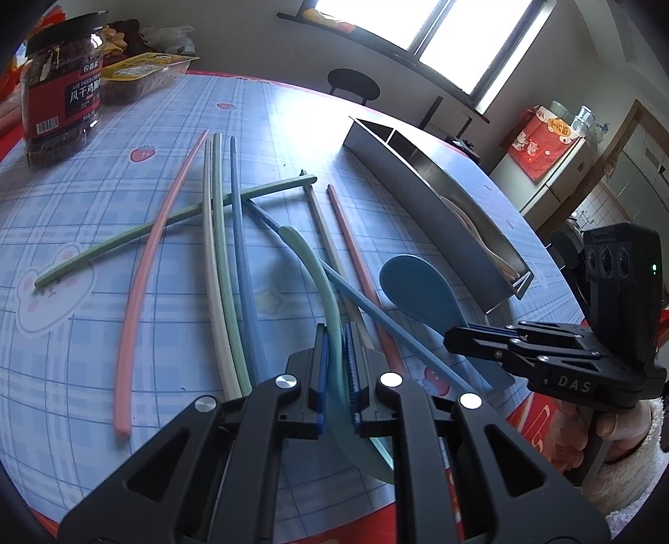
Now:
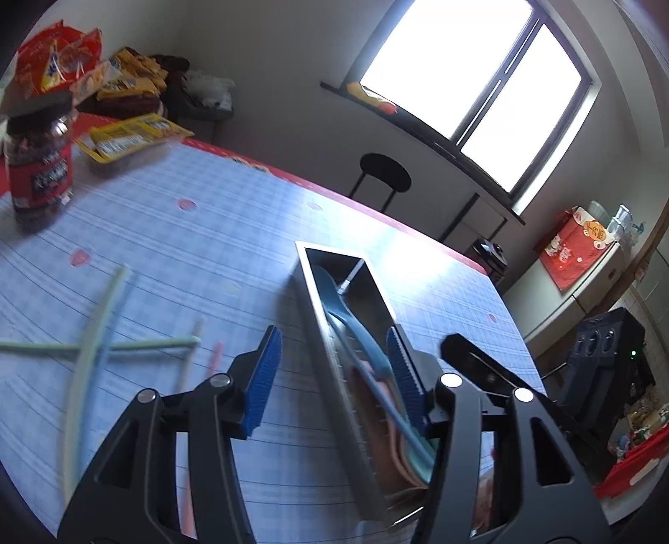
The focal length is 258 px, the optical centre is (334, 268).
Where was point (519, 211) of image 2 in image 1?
[482, 111]
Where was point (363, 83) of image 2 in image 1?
[318, 9]
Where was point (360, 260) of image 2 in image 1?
[392, 130]
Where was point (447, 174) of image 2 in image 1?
[410, 81]
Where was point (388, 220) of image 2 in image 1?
[382, 114]
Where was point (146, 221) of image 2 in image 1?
[197, 119]
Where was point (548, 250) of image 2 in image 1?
[515, 145]
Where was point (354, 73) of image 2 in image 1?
[308, 2]
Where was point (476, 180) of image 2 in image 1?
[438, 85]
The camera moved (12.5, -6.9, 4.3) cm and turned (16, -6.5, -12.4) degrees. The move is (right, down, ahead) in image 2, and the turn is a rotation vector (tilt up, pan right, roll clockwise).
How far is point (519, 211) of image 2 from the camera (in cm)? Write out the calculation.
Same point in image 1: (482, 111)
Lens distortion: too large to triangulate
Depth by eye ≈ 141.6 cm
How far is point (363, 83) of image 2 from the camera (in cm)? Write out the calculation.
Same point in image 1: (318, 9)
Lens distortion: too large to triangulate
Depth by eye ≈ 102.3 cm
